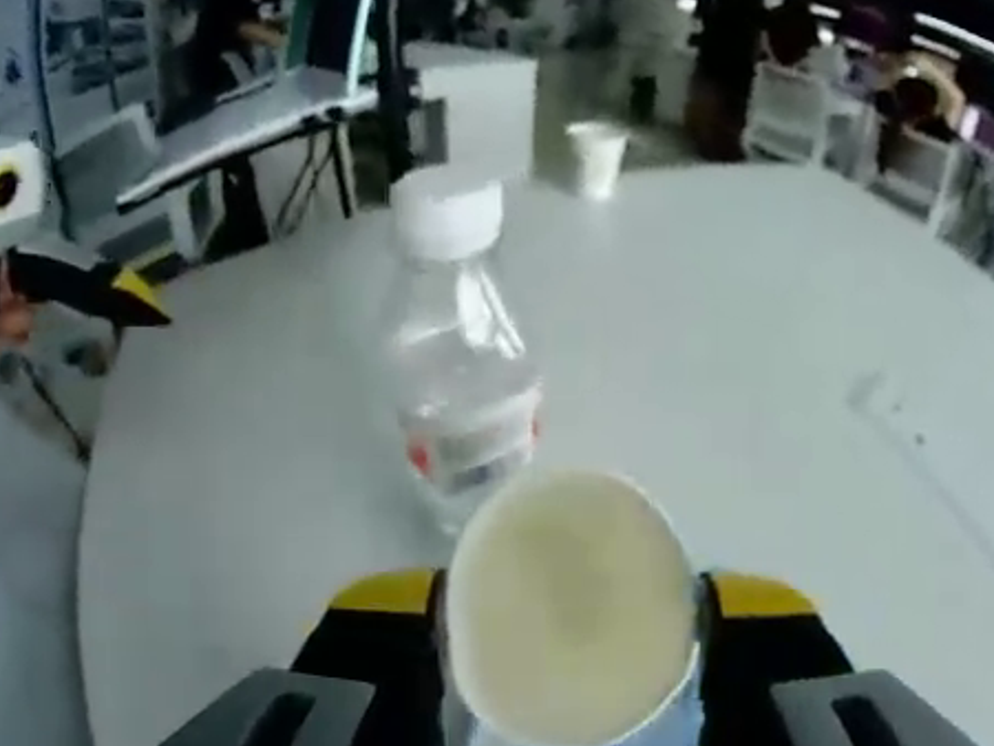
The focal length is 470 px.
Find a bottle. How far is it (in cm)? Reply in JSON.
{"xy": [456, 367], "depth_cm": 13.8}
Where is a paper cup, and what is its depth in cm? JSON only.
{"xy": [570, 608], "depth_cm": 9.7}
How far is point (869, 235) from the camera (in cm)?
57.7
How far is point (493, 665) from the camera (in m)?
0.088
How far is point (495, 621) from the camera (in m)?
0.092
